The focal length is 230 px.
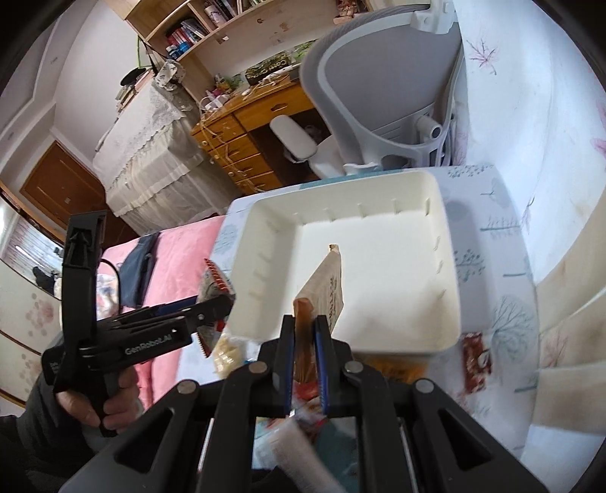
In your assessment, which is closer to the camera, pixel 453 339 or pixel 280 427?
pixel 453 339

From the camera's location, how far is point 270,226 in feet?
1.482

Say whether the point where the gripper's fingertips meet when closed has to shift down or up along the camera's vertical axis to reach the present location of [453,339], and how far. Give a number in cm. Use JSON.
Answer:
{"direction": "down", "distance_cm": 4.4}

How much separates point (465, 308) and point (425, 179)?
195 millimetres

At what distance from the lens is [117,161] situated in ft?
4.626

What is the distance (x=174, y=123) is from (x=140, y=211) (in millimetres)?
1044

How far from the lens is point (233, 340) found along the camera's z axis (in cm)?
37.6

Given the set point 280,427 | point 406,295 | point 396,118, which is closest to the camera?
point 280,427

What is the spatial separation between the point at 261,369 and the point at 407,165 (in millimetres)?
613

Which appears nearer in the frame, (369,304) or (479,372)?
(479,372)

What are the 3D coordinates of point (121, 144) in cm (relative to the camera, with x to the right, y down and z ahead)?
(-150.1, -94.7, 128.2)

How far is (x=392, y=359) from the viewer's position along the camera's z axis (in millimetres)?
247

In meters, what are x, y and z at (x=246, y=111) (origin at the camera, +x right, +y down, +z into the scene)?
(-0.296, -0.764, 0.996)

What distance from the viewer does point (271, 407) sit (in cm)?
6.6

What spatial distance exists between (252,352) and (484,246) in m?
0.415

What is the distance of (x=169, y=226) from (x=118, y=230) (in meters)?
1.496

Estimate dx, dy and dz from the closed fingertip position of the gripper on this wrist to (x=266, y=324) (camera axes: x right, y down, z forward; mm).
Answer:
(-66, 75, 257)

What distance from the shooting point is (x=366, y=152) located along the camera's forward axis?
1.693ft

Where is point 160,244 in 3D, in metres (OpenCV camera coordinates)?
(-0.706, -0.076, 0.991)

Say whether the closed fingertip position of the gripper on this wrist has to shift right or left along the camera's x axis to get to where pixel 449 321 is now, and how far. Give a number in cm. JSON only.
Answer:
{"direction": "right", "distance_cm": 17.0}

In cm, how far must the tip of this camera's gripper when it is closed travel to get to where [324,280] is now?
3.1

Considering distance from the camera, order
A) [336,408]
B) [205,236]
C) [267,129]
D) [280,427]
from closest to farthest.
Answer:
[336,408], [280,427], [205,236], [267,129]

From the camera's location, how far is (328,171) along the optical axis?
0.585m

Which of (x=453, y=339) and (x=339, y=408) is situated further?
(x=453, y=339)

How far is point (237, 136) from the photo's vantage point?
114.7 centimetres

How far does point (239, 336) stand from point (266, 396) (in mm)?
302

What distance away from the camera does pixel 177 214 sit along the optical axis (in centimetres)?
173.3
